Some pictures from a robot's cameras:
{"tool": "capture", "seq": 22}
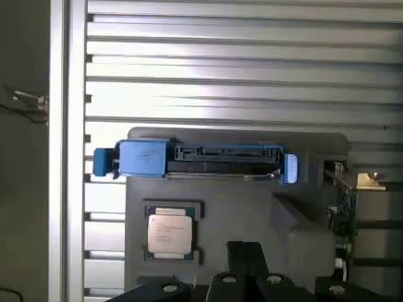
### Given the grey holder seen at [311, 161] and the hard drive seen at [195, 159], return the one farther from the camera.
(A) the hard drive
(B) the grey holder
(B)

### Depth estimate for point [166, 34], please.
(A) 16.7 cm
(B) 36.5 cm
(B)

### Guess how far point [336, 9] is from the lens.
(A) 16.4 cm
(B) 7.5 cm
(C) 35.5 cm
(C)

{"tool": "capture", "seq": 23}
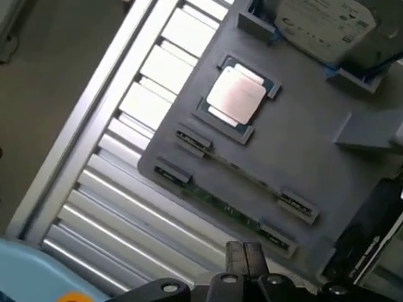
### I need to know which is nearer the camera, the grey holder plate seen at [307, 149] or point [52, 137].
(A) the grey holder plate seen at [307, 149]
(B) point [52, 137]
(A)

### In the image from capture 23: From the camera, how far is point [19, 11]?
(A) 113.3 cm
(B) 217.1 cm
(A)

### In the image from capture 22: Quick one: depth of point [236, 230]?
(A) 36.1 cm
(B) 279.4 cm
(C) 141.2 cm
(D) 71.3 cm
(A)

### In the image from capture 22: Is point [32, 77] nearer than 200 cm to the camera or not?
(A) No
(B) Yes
(B)

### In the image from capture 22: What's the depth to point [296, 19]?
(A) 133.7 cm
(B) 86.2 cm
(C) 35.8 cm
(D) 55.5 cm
(C)

